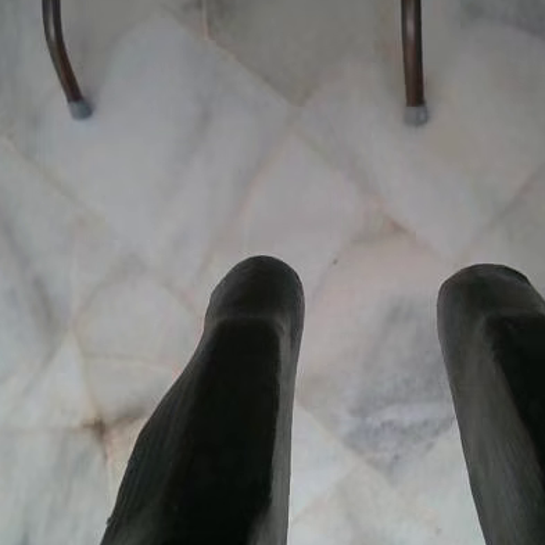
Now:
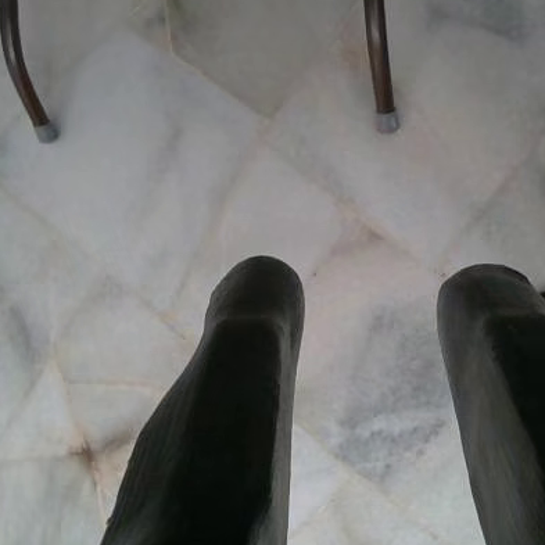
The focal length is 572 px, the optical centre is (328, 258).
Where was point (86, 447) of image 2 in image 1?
[99, 420]
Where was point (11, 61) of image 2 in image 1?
[51, 38]
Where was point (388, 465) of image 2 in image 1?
[397, 456]
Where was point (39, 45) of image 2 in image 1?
[77, 23]
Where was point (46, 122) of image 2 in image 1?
[80, 99]
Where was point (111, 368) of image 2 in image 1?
[129, 343]
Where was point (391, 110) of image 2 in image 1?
[421, 103]
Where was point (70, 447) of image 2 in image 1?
[83, 419]
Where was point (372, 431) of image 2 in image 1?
[382, 422]
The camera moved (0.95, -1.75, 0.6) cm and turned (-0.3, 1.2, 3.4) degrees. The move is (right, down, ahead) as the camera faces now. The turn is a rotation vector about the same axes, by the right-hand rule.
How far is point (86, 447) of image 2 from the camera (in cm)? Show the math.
Same point in image 1: (99, 420)
Lens distortion: small
With the camera's turn undone = (99, 420) rotated by (0.3, -1.2, -3.4) degrees = (95, 432)
Parallax in y = 432 - 447 = -15 px
Pixels from centre = 432 - 258 = 174 px
Depth = (focal length · move down - pixels from centre · move ahead) / parallax = (572 · (-1.75) - 174 · 0.6) / (-15) = (-1001 - 104.4) / (-15) = -1105.4 / (-15) = 73.7 cm
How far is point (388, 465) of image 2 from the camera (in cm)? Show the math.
Same point in image 1: (397, 456)
Lens distortion: small
With the camera's turn undone = (397, 456) rotated by (0.3, -1.2, -3.4) degrees = (396, 448)
Parallax in y = 448 - 465 = -17 px
Pixels from centre = 448 - 258 = 190 px
Depth = (focal length · move down - pixels from centre · move ahead) / parallax = (572 · (-1.75) - 190 · 0.6) / (-17) = (-1001 - 114) / (-17) = -1115 / (-17) = 65.6 cm
